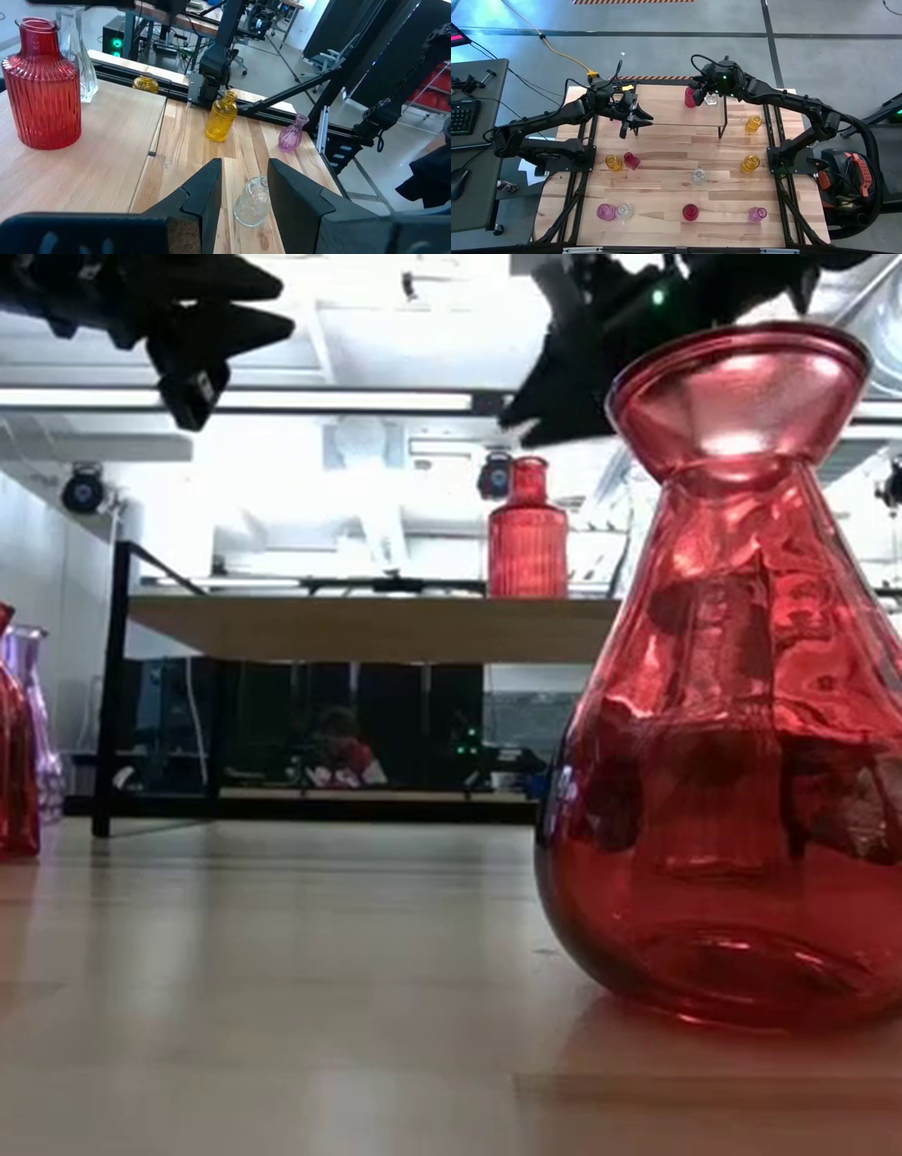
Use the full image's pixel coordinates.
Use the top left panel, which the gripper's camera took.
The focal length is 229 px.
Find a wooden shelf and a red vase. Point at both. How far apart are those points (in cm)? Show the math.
Wooden shelf: pixel (106, 169), depth ≈ 25.2 cm
Red vase: pixel (42, 84), depth ≈ 20.5 cm
Difference across the image ≈ 9.2 cm
Depth difference = 25.2 − 20.5 = 4.7 cm
Total distance = √(difference across the image² + depth difference²) = √(9.2² + 4.7²) = 10.3 cm
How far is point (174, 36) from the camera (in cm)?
318.4
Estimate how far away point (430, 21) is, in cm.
311.7
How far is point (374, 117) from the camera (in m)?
0.80
